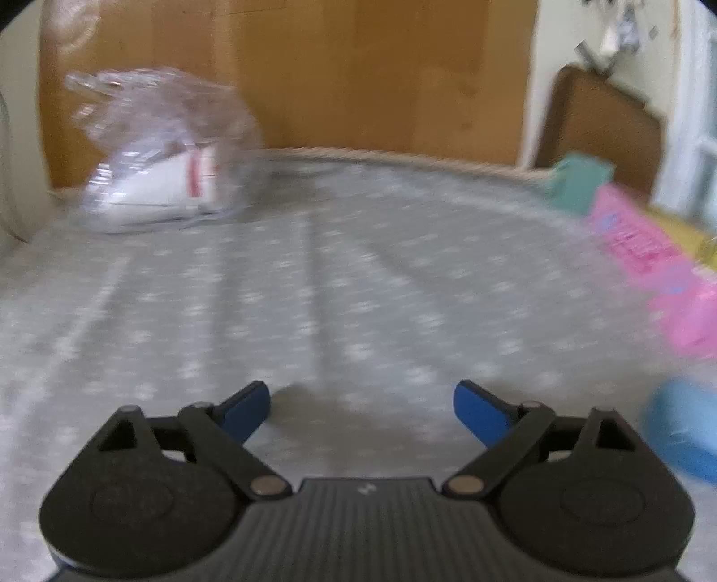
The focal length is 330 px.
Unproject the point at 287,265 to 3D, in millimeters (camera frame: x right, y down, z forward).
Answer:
(-61, -33, 255)

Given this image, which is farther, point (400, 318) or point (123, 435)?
point (400, 318)

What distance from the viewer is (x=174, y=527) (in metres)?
0.042

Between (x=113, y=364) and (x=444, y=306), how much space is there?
221 mm

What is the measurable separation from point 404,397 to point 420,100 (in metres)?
0.381

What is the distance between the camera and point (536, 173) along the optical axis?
1.452 ft

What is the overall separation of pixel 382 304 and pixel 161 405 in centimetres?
15.1

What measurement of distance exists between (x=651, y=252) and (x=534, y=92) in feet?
0.957

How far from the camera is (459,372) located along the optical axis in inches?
7.15

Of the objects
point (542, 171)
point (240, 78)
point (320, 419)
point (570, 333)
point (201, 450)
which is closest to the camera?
point (201, 450)

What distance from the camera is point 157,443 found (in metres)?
0.067

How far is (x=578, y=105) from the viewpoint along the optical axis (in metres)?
0.368

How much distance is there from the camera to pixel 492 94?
37.5 centimetres

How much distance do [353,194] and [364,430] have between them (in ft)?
1.084

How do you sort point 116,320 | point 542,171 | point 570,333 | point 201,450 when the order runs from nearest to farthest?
point 201,450 → point 116,320 → point 570,333 → point 542,171

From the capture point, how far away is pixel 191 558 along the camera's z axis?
0.036 meters

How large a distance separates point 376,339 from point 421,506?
5.78 inches

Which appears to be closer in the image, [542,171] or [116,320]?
[116,320]

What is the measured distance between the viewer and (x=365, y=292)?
0.770ft

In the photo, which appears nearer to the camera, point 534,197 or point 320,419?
point 320,419

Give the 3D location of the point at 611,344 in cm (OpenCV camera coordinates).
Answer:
(19.0, 2.9, 20.8)

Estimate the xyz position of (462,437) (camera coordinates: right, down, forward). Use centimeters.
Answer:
(4.6, 6.3, 14.8)

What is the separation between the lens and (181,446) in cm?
8.2
